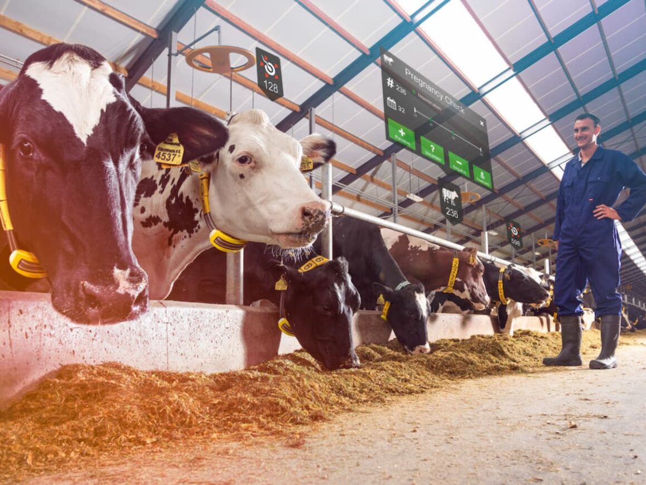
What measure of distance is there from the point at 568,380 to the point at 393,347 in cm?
157

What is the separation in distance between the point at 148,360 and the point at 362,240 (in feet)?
11.0

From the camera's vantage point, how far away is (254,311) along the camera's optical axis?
9.74ft

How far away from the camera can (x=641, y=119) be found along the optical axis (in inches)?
636

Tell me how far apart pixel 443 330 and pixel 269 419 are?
405 cm

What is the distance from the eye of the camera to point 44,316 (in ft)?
6.04

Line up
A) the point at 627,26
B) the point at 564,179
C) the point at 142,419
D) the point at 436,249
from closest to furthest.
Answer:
the point at 142,419, the point at 564,179, the point at 436,249, the point at 627,26

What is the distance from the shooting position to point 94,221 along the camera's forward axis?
5.13 feet

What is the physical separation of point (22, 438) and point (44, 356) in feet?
1.71

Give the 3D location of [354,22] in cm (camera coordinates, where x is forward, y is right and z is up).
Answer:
(945, 58, 403)

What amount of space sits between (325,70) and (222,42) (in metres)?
2.59

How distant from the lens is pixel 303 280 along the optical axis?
3.23 metres

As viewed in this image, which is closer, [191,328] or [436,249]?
[191,328]

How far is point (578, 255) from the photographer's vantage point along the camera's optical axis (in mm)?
3844

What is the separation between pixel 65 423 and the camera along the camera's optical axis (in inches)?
58.5

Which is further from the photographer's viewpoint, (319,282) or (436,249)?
(436,249)

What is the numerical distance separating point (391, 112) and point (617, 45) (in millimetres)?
7978

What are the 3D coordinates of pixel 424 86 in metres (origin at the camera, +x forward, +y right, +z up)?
(8.63, 1.71, 2.63)

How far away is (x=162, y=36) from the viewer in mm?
8131

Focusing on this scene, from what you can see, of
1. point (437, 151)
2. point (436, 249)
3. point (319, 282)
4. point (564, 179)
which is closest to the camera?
point (319, 282)

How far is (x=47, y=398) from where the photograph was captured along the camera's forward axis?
166 cm

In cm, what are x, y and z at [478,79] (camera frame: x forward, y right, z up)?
(1188, 362, 380)

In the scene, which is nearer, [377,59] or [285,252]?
[285,252]
